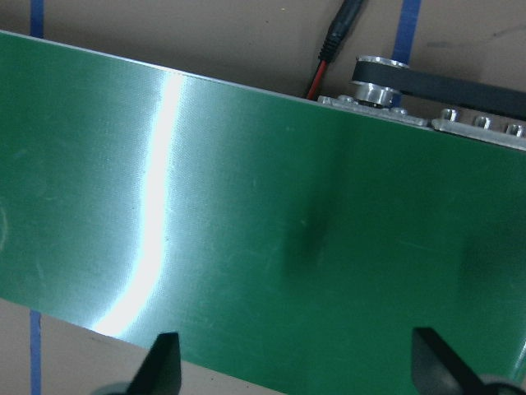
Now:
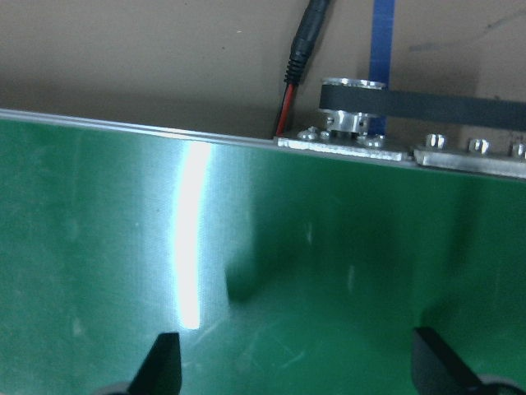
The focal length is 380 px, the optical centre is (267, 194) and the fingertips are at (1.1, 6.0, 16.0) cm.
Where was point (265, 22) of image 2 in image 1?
[308, 5]
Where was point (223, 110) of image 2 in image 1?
[260, 77]
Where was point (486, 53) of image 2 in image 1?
[490, 56]
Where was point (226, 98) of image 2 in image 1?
[263, 66]
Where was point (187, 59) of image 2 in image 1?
[232, 27]
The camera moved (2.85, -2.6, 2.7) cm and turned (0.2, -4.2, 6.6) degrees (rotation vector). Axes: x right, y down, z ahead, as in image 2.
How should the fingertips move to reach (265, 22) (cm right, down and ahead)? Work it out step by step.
Same point in image 1: (308, 5)
Lens distortion: small
Without the rotation = (308, 5) rotated by (-0.2, 4.2, -6.6) degrees = (314, 0)
Parallax in x = 314 − 265 = 49 px
Pixels from centre = 314 − 267 = 47 px
Depth = (focal length × move right − pixels from centre × move ahead) / parallax = (380 × 2.85 − 47 × 2.7) / 49 = (1083 − 126.9) / 49 = 956.1 / 49 = 19.5 cm
Right of the camera = (x − centre x) × depth / focal length = (265 − 267) × 19.5 / 380 = -0.1 cm
Down from the camera = (y − centre y) × depth / focal length = (22 − 194) × 19.5 / 380 = -8.8 cm
Offset = (right, down, depth) − fingertips = (-0.1, -8.8, 19.5) − (1.1, 6.0, 16.0) = (-1.2, -14.8, 3.5) cm
Would the fingertips close on that exact spot? no
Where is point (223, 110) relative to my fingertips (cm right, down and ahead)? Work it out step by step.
Same point in image 1: (260, 77)
Lens distortion: small
Without the rotation = (260, 77) rotated by (-0.2, 4.2, -6.6) degrees = (274, 78)
Parallax in x = 274 − 223 = 51 px
Pixels from centre = 274 − 267 = 7 px
Depth = (focal length × move right − pixels from centre × move ahead) / parallax = (380 × 2.85 − 7 × 2.7) / 51 = (1083 − 18.9) / 51 = 1064.1 / 51 = 20.9 cm
Right of the camera = (x − centre x) × depth / focal length = (223 − 267) × 20.9 / 380 = -2.4 cm
Down from the camera = (y − centre y) × depth / focal length = (110 − 194) × 20.9 / 380 = -4.6 cm
Offset = (right, down, depth) − fingertips = (-2.4, -4.6, 20.9) − (1.1, 6.0, 16.0) = (-3.5, -10.6, 4.9) cm
Would the fingertips close on that exact spot? no
